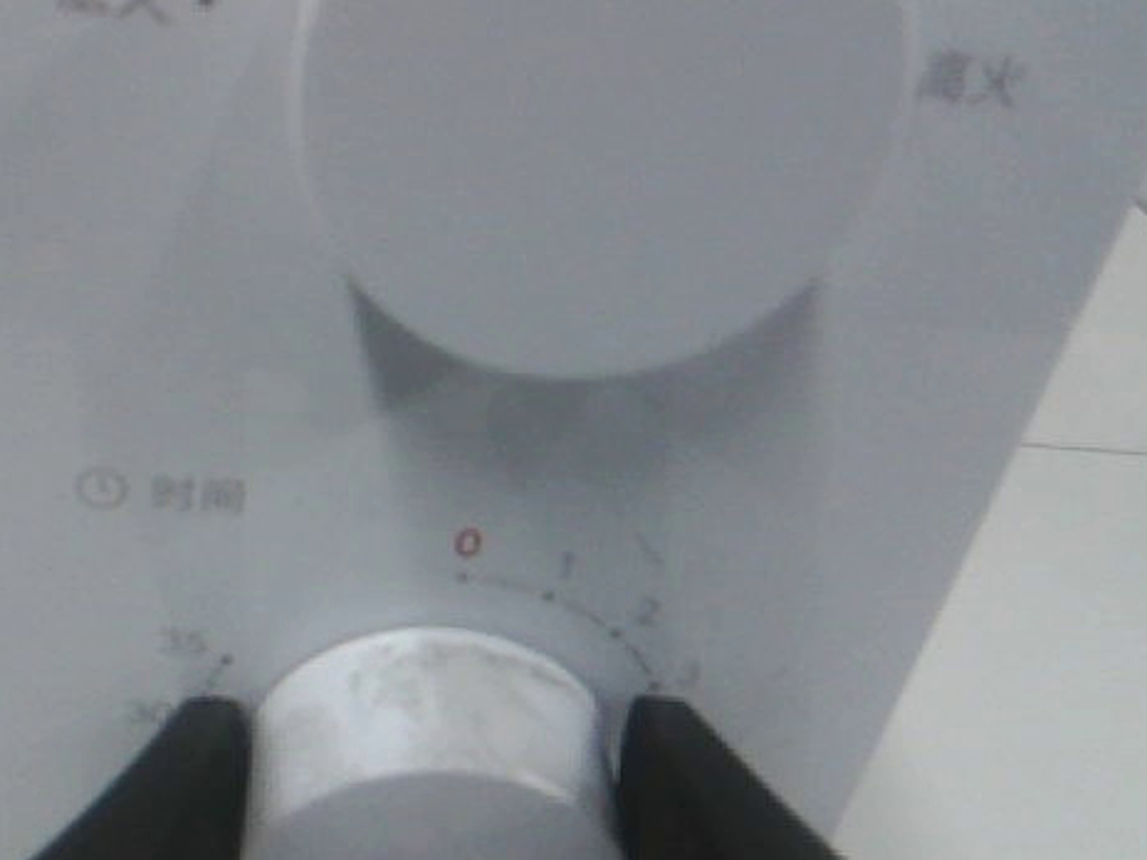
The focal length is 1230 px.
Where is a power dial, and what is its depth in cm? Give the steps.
Position in the image: (601, 127)
Edges: (307, 148), (886, 148)
Span in the image = 886 − 307 = 579 px
Real span ≈ 3.4 cm
Distance = focal length × real span / span in the image = 1230 × 3.4 / 579 = 7.2 cm
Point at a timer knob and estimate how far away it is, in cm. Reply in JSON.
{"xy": [423, 831], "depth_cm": 10.4}
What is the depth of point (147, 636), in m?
0.111
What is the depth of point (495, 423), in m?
0.101
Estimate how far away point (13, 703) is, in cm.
11.5
